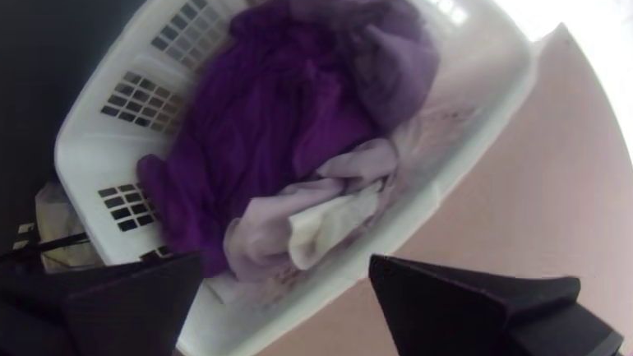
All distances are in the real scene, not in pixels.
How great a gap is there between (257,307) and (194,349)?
0.102 meters

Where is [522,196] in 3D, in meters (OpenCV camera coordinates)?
(0.227, 0.017, 0.250)

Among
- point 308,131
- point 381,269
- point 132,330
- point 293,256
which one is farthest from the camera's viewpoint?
point 308,131

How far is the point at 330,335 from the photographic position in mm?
269

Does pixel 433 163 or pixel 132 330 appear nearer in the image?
pixel 132 330

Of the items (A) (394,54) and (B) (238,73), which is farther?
(B) (238,73)

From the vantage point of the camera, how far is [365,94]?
0.324 meters

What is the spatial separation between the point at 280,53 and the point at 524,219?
0.363 m

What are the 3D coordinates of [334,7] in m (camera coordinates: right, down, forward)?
(0.031, -0.242, 0.352)

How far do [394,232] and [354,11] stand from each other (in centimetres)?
29.0

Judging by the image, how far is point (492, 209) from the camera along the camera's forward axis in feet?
0.833

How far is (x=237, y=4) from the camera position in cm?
36.8

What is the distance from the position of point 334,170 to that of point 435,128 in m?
0.126

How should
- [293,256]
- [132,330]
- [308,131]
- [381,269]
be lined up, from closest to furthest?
1. [132,330]
2. [381,269]
3. [293,256]
4. [308,131]

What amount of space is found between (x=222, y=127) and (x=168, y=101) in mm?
140

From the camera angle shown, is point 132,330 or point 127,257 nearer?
point 132,330

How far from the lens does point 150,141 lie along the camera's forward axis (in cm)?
40.9

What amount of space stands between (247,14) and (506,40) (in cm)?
36.2

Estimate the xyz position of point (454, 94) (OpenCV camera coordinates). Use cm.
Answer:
(16.4, -9.9, 29.7)

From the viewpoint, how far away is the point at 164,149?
1.412 ft

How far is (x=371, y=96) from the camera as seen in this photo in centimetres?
32.1

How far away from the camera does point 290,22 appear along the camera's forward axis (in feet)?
1.210

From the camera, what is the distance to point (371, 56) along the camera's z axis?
1.048 ft
